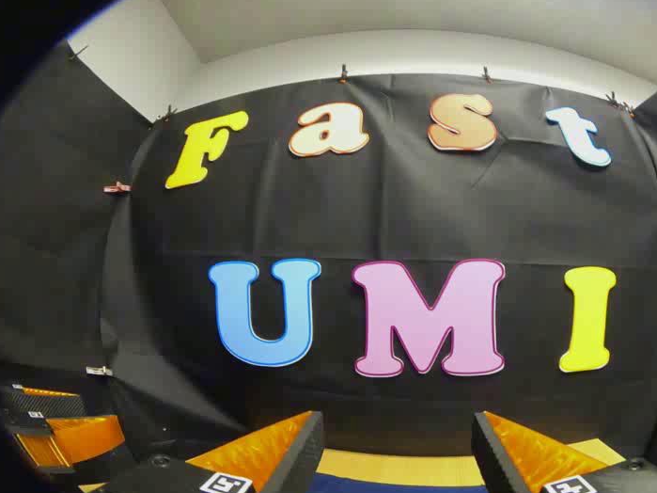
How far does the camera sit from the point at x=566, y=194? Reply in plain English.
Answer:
Looks like 581 mm.
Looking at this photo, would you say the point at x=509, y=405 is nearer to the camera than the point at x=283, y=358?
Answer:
yes
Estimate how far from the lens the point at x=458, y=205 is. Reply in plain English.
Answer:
Depth: 652 mm.
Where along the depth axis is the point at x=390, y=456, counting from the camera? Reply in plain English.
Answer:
Roughly 628 mm.
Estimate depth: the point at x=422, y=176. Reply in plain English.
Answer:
Maybe 680 mm.
